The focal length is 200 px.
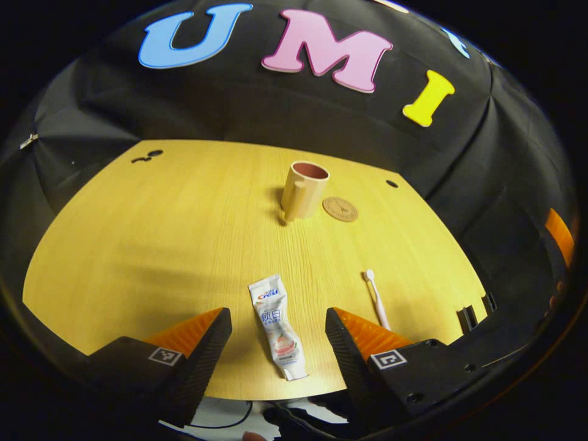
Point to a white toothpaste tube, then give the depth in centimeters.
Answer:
(277, 326), 20.8 centimeters

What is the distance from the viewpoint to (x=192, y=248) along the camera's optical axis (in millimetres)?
280

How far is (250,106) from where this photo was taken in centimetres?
51.0

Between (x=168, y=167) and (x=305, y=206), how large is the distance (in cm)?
39.9

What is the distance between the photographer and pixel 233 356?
0.173 meters

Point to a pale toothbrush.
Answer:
[379, 305]

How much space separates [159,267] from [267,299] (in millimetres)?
172

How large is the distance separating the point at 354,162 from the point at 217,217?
2.012ft

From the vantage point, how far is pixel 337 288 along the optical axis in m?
0.288

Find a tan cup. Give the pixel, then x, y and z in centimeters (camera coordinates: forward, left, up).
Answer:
[304,190], at (32.3, -1.7, 5.6)

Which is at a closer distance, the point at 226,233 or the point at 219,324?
the point at 219,324

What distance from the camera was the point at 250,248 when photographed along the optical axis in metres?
0.309

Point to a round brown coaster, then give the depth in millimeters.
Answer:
(340, 209), 456 millimeters

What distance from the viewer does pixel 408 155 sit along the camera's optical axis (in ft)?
2.209

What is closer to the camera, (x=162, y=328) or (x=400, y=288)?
(x=162, y=328)

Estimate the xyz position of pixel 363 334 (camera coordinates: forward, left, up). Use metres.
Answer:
(0.095, -0.044, -0.077)

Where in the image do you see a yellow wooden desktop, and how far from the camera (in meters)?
[148,233], 0.276 meters

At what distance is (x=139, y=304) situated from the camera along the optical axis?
7.18 inches

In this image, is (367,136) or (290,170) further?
(367,136)

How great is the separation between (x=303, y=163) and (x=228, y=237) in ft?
0.748

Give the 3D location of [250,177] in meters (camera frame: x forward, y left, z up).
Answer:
(0.478, 0.110, 0.124)

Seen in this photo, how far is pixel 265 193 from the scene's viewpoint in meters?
0.439
